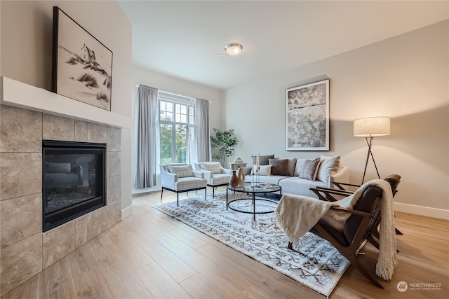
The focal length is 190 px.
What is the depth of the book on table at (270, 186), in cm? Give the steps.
Endpoints: (259, 186), (279, 186)
Actual size ≈ 33.8 cm
Size in the image = 279 - 259 = 20 px
Depth = focal length · actual size / size in the image = 190 · 33.8 / 20 = 321.1 cm
